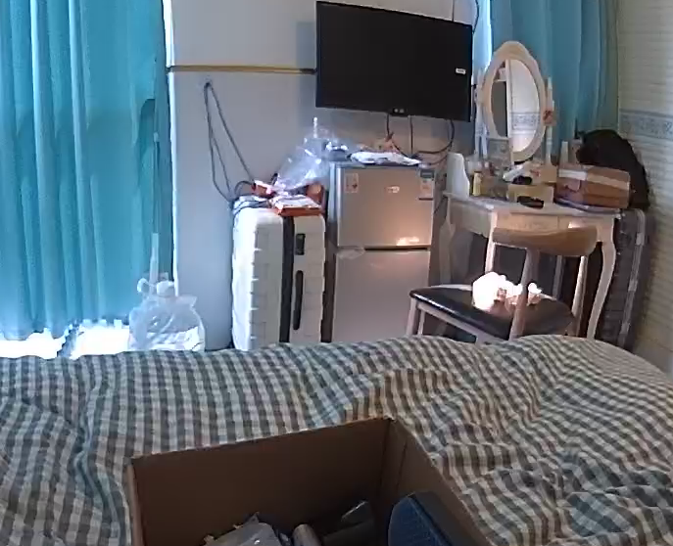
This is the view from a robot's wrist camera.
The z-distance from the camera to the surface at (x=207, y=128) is 233 centimeters.
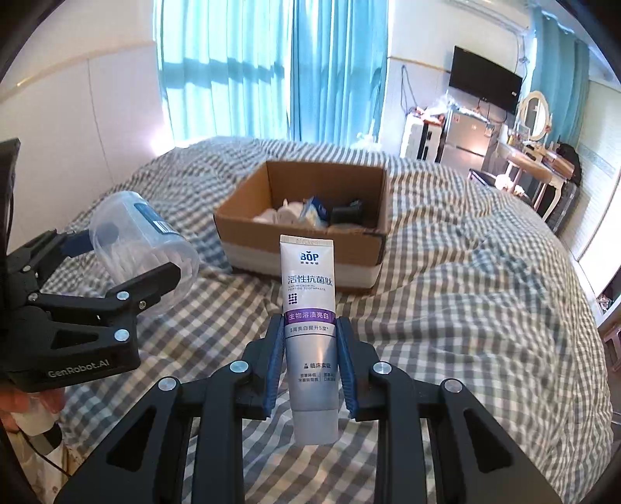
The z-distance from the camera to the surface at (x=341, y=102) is 198 centimeters.
